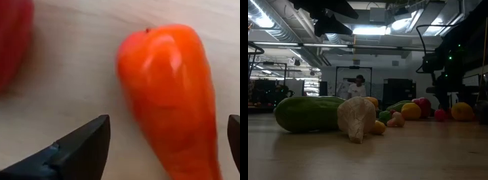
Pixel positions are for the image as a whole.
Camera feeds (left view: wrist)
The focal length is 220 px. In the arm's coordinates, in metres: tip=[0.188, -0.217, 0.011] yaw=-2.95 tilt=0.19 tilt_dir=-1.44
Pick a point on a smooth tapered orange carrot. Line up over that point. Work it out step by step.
Smooth tapered orange carrot: at (167, 104)
Spot straight below the gripper: (171, 126)
Gap right in the picture ≈ -0.003 m
Gap up in the picture ≈ 0.012 m
Picture right, in the arm's axes = (cos(yaw), sin(yaw)) = (cos(-2.95), sin(-2.95)) = (-0.982, -0.190)
Picture up, in the arm's axes = (-sin(yaw), cos(yaw)) = (0.190, -0.982)
Move = gap right * picture right + gap up * picture up = -0.003 * (-0.982, -0.190) + 0.012 * (0.190, -0.982) = (0.005, -0.011) m
Target = tip + move = (0.188, -0.217) + (0.005, -0.011) = (0.193, -0.228) m
Length of the move = sqrt(0.005^2 + (-0.011)^2) = 0.012 m
Lined up already (within 0.02 m)? 0.012 < 0.02, so yes
